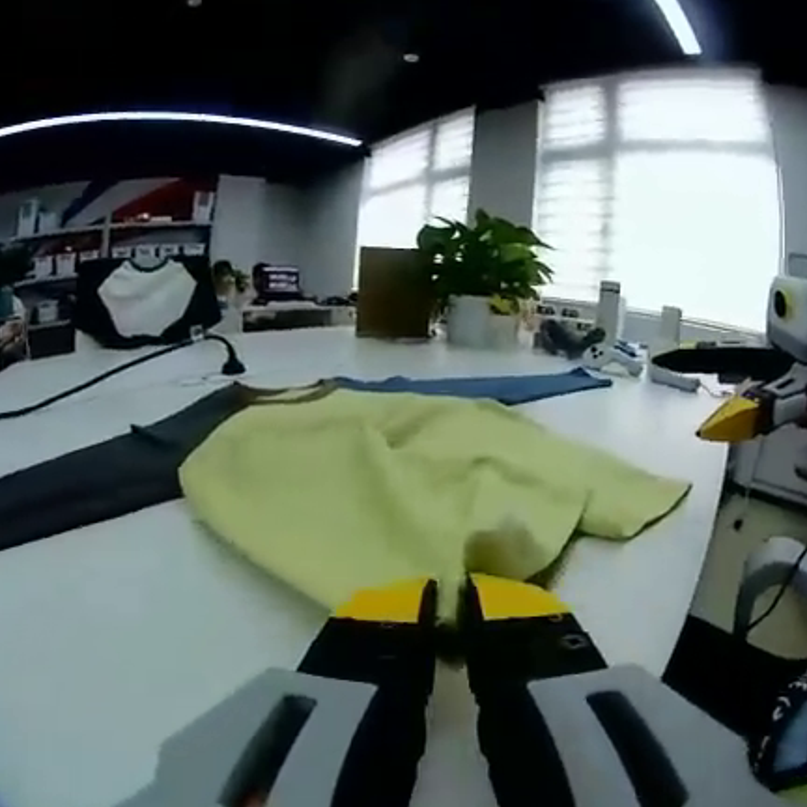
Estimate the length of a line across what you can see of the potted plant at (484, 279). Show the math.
Actual span ≈ 30.9 cm
Edge pixels: (433, 291), (546, 265)
Span in the image = √((546 - 433)² + (291 - 265)²) = 116 px
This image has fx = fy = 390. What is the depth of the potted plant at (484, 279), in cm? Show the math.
Distance = focal length · actual span / span in the image = 390 · 30.9 / 116 = 103.9 cm
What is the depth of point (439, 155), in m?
3.172
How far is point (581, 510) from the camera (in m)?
0.209
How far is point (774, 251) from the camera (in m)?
1.539
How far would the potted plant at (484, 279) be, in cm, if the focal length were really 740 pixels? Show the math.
Distance = focal length · actual span / span in the image = 740 · 30.9 / 116 = 197.1 cm
